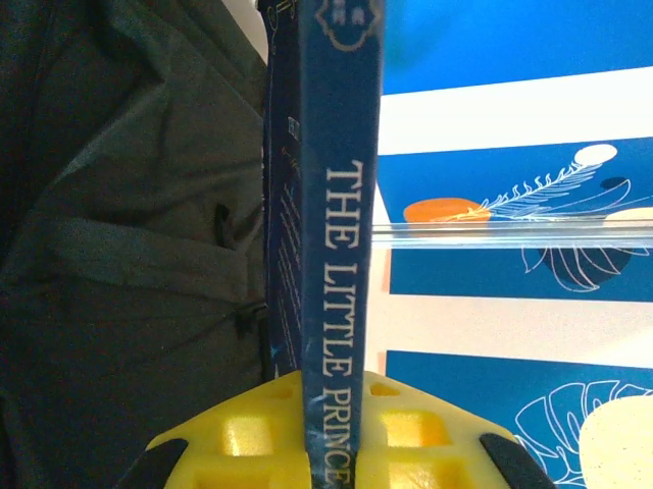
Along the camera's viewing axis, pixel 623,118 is 47.1 centimeters out.
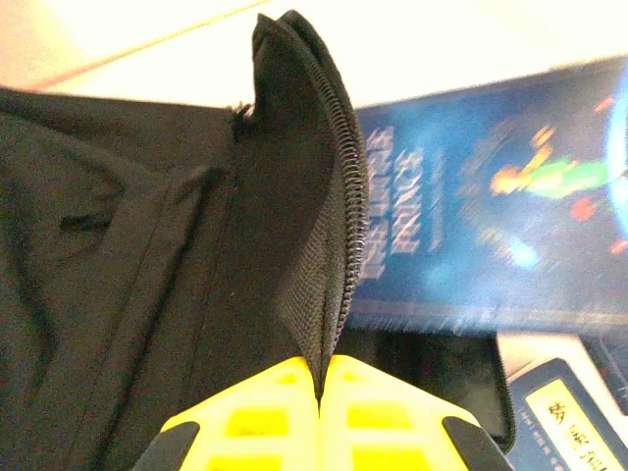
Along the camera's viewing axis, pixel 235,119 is 32.7 centimeters out.
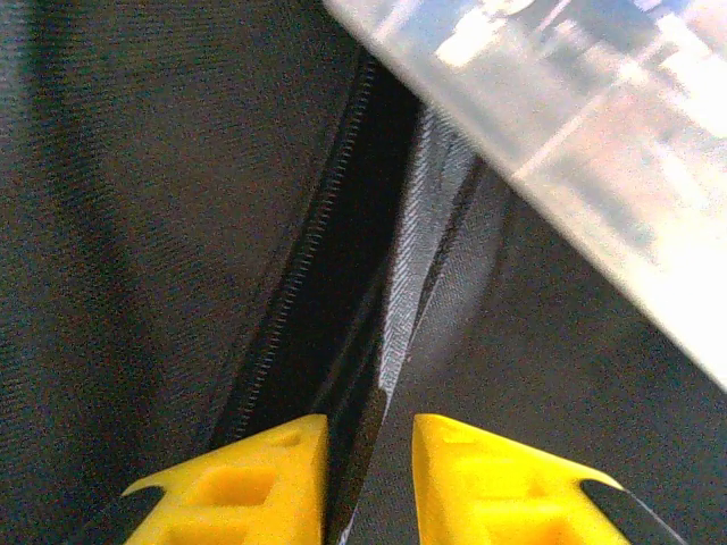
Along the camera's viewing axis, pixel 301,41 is 11.5 centimeters out.
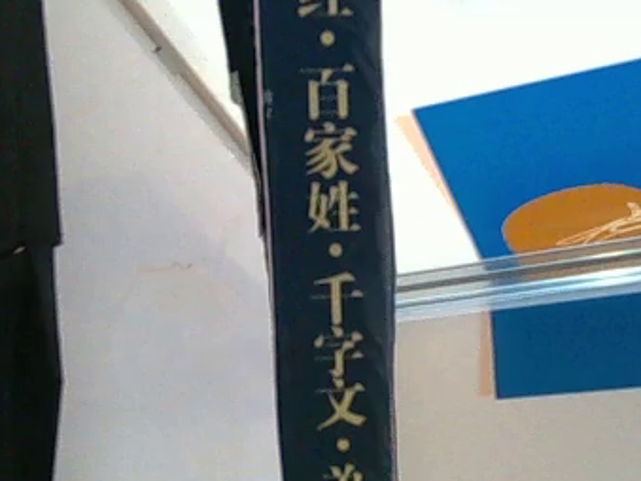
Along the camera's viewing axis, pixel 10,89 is 27.0 centimeters out.
